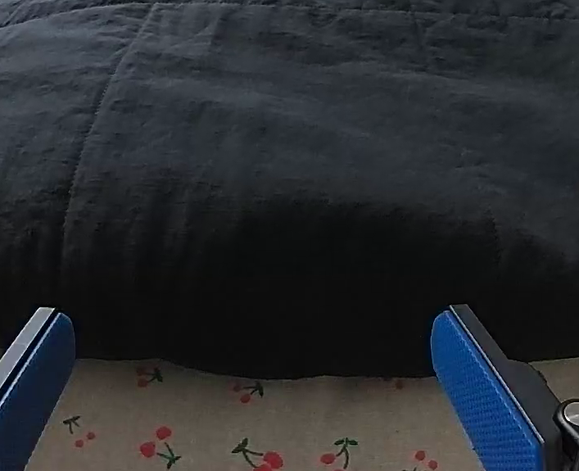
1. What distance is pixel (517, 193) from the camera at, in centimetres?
16.6 cm
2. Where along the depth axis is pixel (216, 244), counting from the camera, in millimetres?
160 mm
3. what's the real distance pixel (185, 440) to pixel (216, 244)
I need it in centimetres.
7.6 cm
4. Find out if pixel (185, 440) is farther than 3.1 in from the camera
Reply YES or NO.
YES
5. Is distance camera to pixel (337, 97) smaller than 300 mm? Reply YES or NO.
YES
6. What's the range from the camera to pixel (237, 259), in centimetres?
15.9 cm
